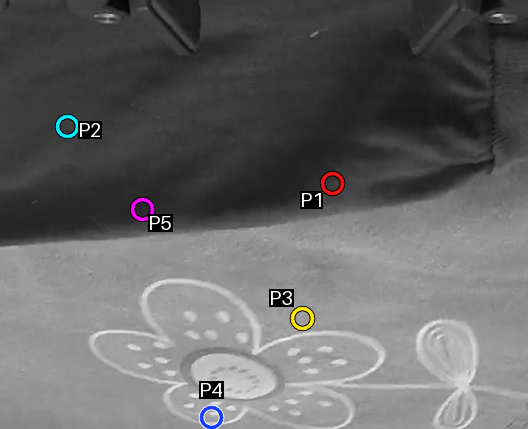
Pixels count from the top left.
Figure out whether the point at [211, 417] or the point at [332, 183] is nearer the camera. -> the point at [332, 183]
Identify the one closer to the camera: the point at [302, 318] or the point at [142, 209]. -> the point at [142, 209]
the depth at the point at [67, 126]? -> ~208 mm
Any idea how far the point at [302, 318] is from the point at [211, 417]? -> ~148 mm
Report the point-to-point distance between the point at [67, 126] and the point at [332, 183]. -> ~105 mm
